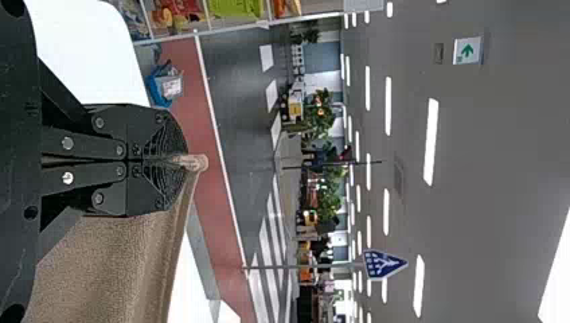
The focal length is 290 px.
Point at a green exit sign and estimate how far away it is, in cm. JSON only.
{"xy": [467, 50], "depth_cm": 269.0}
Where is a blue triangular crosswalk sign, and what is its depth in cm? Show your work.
Pixel: (385, 265)
Edge pixels: (364, 264), (408, 264)
Size in the image = 408 − 364 = 44 px
Real size ≈ 49.7 cm
Depth = focal length × real size ÷ size in the image = 290 × 49.7 ÷ 44 = 327.6 cm
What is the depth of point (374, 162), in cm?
789.3
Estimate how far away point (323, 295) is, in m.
9.243
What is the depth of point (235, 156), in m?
3.955
